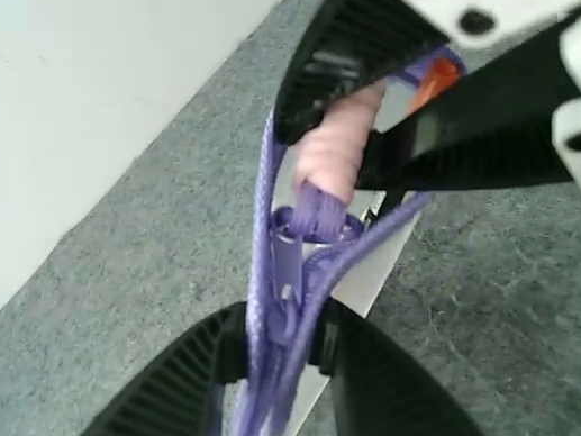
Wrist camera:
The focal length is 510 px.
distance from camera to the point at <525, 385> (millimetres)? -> Somewhere near 247 mm.
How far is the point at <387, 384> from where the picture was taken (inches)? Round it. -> 4 in from the camera.
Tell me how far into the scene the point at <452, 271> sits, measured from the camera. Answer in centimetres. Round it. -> Looks like 28 cm.
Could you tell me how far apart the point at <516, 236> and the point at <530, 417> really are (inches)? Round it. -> Straight line: 4 in.
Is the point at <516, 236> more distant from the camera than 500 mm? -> No
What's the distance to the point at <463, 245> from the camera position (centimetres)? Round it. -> Depth: 28 cm.
